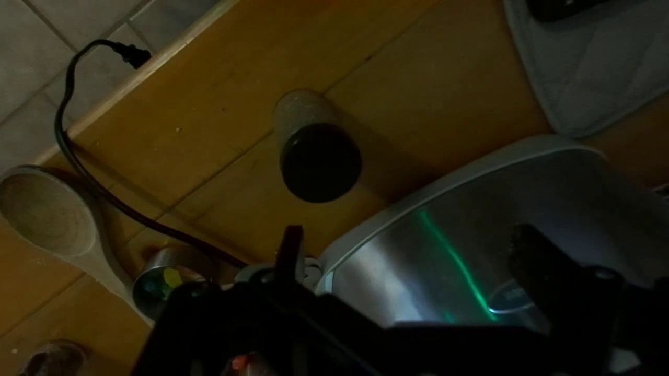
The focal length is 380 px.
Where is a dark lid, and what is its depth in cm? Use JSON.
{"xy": [320, 162], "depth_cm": 20.8}
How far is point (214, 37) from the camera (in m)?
0.254
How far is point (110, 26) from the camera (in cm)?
97.6
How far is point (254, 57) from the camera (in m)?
0.264
